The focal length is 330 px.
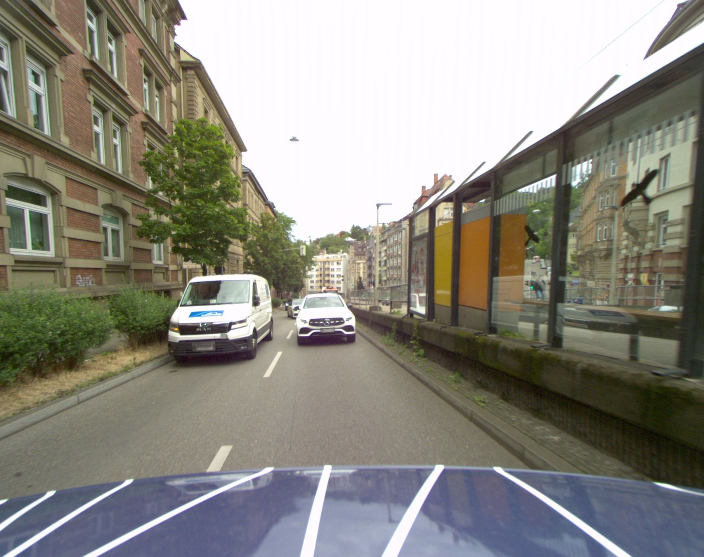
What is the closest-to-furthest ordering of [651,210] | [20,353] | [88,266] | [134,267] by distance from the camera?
[651,210], [20,353], [88,266], [134,267]

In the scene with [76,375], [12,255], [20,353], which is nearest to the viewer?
[20,353]

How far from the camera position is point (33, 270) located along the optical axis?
8.53m

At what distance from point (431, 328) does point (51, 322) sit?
6.95 metres

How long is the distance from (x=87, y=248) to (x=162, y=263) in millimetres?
6137

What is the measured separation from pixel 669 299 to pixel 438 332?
10.3 meters

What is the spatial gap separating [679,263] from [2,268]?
100.0 ft

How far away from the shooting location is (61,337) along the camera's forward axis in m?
5.09

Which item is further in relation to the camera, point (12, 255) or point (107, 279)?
point (107, 279)

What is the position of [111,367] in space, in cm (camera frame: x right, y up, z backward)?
(-543, -200, -699)

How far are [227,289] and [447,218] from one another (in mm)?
50638

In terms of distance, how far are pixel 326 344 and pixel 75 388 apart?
704 centimetres

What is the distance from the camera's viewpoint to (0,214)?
7.56 m

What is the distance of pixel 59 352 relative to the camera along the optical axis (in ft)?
16.8

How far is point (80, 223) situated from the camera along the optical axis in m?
10.4

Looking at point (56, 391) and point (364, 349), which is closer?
point (56, 391)

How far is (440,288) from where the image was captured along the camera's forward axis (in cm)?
663

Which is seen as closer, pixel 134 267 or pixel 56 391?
pixel 56 391

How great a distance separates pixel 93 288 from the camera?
10.8 meters

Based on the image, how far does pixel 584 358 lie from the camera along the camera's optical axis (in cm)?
395

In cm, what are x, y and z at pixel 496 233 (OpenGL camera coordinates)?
(190, 58, -459)

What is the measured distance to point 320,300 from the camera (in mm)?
11762

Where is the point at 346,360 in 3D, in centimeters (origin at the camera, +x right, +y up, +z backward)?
(-14, -209, -835)
